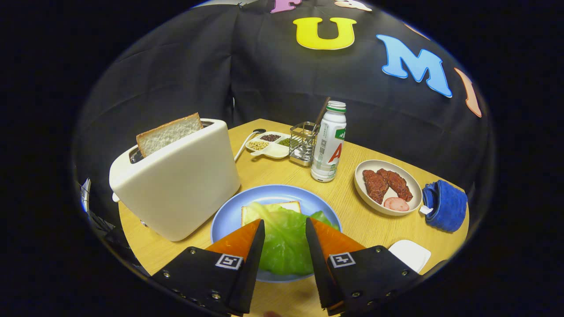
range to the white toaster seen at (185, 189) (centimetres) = 17.1
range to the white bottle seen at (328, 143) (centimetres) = 28.2
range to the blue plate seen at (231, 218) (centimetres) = 22.9
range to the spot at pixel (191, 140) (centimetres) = 16.1
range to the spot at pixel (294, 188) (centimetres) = 27.4
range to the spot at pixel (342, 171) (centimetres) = 38.6
